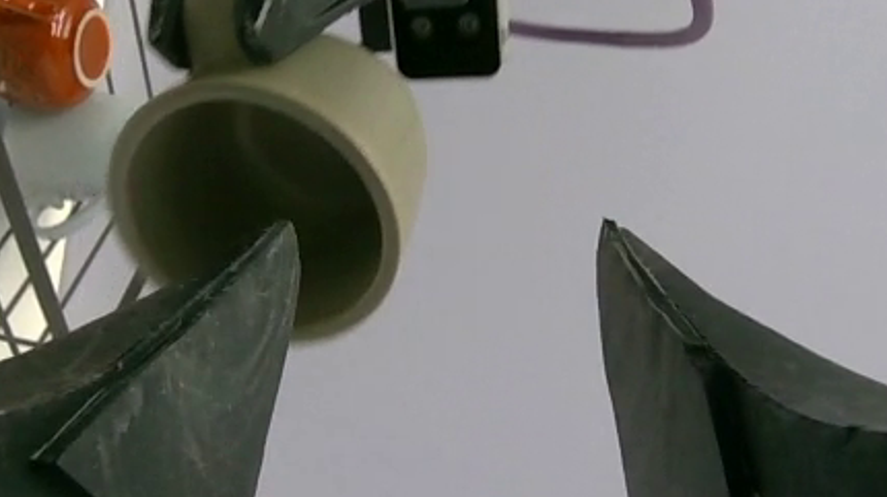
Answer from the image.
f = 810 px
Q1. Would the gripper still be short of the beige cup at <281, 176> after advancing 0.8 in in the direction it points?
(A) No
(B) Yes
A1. B

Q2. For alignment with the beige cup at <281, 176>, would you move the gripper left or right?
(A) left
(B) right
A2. A

